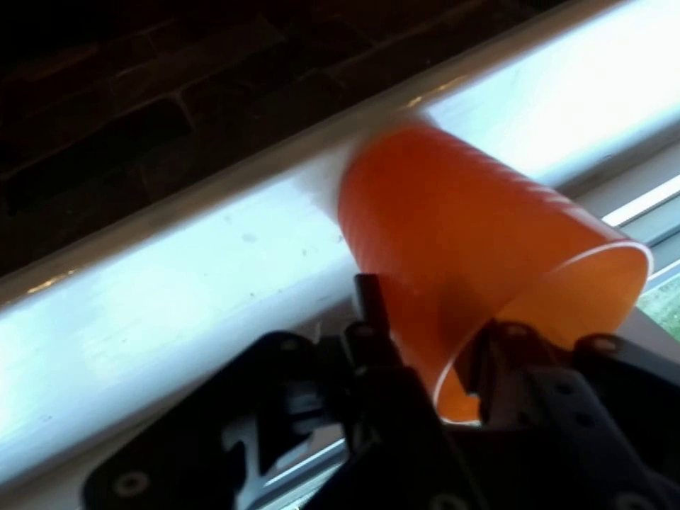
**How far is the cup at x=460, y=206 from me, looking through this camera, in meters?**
0.161 meters

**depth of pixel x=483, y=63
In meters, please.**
0.219 meters

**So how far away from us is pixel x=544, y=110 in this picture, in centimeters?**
25.0 centimeters

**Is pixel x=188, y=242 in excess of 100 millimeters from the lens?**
yes

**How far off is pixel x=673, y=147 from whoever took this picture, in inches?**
12.4 inches

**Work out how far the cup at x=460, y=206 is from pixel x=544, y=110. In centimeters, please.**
11.9 centimeters

